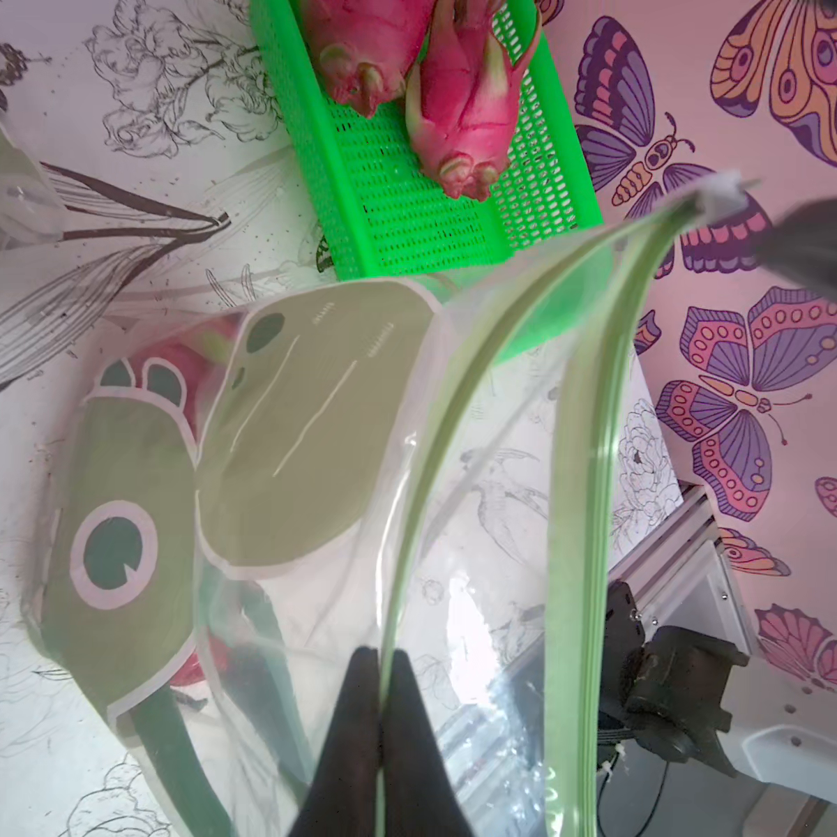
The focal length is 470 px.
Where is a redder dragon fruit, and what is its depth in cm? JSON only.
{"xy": [462, 91], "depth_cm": 37.5}
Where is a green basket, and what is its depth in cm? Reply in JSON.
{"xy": [397, 231], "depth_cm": 43.5}
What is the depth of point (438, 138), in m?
0.39
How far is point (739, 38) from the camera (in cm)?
45.9
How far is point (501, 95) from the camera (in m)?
0.38
